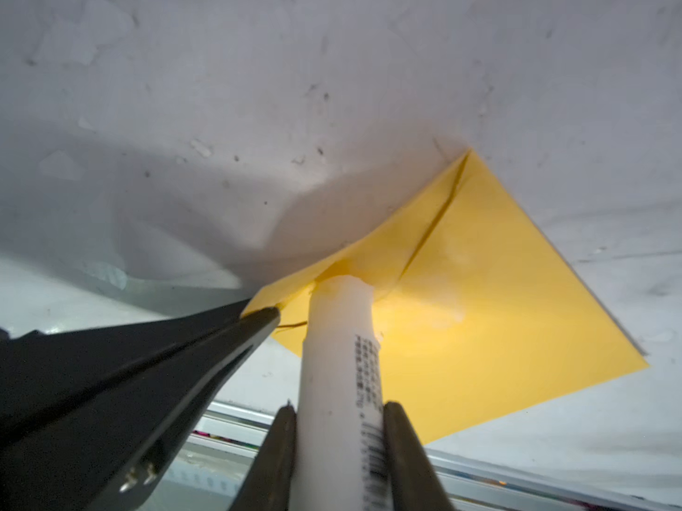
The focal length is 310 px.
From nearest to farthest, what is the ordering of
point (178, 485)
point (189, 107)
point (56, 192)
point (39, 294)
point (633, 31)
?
point (633, 31) < point (189, 107) < point (56, 192) < point (39, 294) < point (178, 485)

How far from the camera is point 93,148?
0.105 m

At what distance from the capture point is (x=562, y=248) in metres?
0.103

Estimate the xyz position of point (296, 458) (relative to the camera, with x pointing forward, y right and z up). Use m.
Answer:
(0.078, -0.011, -0.046)

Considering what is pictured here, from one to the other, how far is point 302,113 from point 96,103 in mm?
66

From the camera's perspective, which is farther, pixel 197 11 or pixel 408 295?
pixel 408 295

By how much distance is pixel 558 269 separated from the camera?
10.7 centimetres

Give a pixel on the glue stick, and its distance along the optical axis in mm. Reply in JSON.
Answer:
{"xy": [340, 338], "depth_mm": 97}

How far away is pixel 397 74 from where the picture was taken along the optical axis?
3.20 inches

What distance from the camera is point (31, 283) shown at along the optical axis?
0.492ft

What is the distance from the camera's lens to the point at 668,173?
0.284ft

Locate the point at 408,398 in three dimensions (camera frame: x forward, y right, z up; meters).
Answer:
(0.159, 0.033, -0.066)

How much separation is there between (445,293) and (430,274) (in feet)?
0.033

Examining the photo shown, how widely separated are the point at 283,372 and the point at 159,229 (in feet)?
0.285

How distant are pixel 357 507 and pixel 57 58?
0.446 ft

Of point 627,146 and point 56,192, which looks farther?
point 56,192

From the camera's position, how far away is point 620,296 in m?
0.111

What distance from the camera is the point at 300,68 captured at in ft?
0.273
